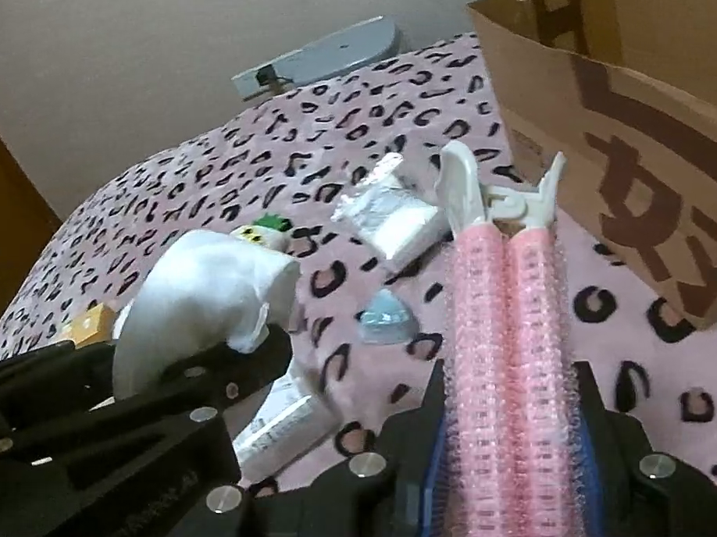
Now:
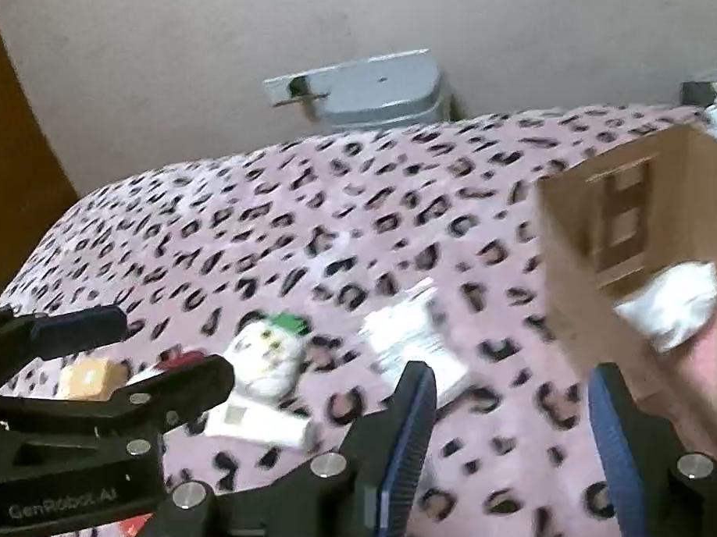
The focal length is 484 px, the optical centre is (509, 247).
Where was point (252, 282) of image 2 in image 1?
[236, 207]
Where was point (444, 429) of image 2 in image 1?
[424, 279]
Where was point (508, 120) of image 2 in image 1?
[461, 37]
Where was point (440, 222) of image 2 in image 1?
[406, 120]
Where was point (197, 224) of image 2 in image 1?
[182, 185]
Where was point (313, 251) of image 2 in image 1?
[290, 173]
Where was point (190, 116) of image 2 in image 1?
[168, 127]
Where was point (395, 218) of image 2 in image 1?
[364, 128]
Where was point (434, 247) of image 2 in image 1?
[401, 137]
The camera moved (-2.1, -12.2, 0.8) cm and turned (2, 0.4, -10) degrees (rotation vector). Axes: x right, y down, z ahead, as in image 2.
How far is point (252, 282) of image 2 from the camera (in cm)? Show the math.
Match in image 1: (236, 207)
Lens distortion: too large to triangulate
Depth by eye ≈ 47.7 cm
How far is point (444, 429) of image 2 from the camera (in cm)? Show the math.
Match in image 1: (424, 279)
Lens distortion: too large to triangulate
Depth by eye ≈ 36.5 cm
